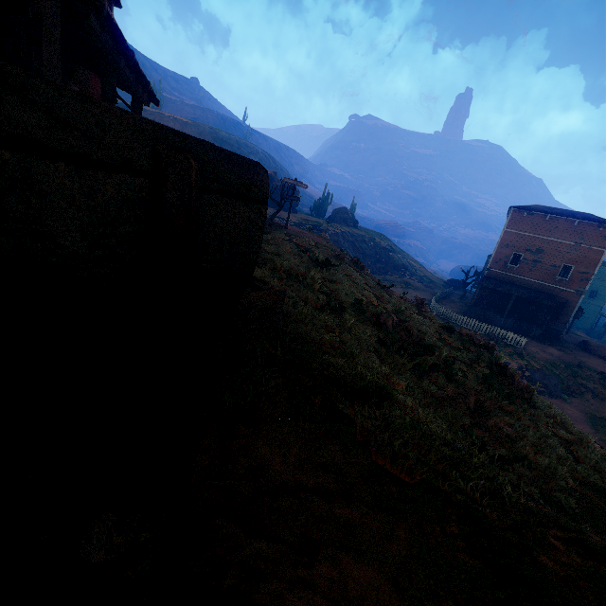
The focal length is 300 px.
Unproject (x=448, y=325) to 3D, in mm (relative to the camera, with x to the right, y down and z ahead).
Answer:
(5576, 854, 11625)

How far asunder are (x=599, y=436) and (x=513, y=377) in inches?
672

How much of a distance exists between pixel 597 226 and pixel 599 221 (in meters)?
0.48

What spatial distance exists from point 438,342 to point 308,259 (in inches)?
208

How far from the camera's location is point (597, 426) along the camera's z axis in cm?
1941

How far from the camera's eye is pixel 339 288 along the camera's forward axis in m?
9.30

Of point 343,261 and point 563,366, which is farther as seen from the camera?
point 563,366

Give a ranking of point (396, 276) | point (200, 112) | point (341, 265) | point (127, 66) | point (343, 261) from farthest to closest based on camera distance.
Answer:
point (200, 112) > point (396, 276) > point (343, 261) > point (341, 265) > point (127, 66)

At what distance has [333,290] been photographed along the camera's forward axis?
9.03 metres

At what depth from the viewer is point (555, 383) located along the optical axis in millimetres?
22422

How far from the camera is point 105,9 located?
4383 millimetres

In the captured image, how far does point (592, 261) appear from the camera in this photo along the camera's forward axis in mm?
26812

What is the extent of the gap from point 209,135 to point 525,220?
186 ft

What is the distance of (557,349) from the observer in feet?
87.0

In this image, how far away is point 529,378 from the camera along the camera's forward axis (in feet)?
72.4

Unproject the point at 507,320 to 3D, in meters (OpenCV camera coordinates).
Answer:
(19.69, 1.68, 29.11)

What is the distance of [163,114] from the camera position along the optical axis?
5856 centimetres

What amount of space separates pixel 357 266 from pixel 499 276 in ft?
71.8

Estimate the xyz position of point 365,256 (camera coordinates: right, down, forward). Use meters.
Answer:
(9.20, -6.96, 44.97)

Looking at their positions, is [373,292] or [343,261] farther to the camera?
[343,261]

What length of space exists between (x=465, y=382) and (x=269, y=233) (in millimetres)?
11522

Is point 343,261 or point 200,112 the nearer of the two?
point 343,261

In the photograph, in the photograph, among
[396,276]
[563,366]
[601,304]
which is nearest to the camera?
[563,366]
